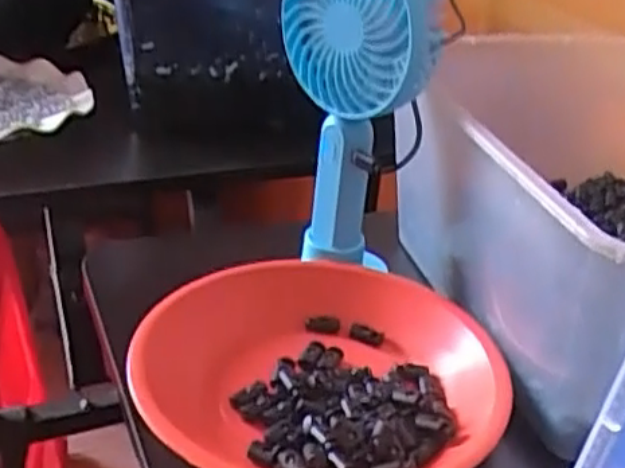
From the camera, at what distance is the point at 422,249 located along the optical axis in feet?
2.04

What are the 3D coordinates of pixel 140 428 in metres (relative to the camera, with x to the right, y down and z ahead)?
(-0.080, 0.091, 0.405)

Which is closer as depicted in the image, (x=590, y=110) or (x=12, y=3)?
(x=590, y=110)

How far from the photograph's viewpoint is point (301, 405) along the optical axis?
0.44 meters

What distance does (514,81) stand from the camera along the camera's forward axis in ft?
2.13

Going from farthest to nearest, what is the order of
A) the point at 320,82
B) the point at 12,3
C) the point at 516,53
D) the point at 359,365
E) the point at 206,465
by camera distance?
the point at 12,3
the point at 516,53
the point at 320,82
the point at 359,365
the point at 206,465

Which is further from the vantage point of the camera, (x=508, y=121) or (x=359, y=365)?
(x=508, y=121)

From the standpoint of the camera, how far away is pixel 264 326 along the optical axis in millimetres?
510

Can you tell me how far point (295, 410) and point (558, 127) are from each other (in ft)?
1.35

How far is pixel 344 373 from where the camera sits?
18.57 inches

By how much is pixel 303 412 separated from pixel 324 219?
0.531ft

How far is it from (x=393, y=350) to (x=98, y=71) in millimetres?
416

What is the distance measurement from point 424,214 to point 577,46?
0.586 ft

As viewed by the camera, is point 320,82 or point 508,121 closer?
point 320,82

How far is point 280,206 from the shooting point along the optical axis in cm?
75.2

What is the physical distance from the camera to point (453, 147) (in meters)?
0.54

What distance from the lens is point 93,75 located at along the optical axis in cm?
77.4

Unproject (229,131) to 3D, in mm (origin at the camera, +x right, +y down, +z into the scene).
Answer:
(-71, -88, 739)

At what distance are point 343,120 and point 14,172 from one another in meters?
0.31

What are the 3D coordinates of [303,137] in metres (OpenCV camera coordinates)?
(-0.008, -0.086, 0.770)

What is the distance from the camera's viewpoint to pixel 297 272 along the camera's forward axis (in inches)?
20.84

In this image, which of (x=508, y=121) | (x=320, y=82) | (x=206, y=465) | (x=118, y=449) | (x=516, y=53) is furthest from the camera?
(x=118, y=449)

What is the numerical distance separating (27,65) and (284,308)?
403 mm
